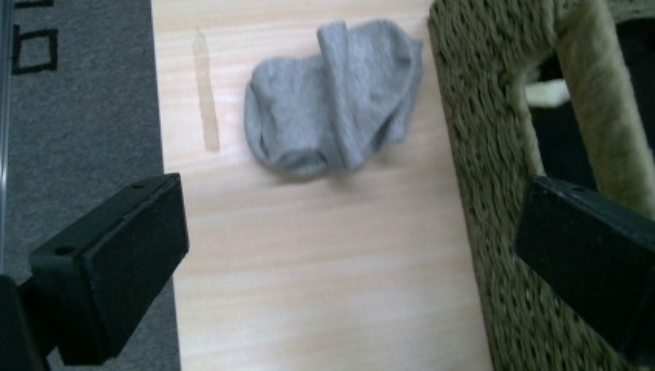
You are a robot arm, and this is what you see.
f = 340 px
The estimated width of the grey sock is 0.11 meters.
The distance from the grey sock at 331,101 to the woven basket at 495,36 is 0.09 meters.
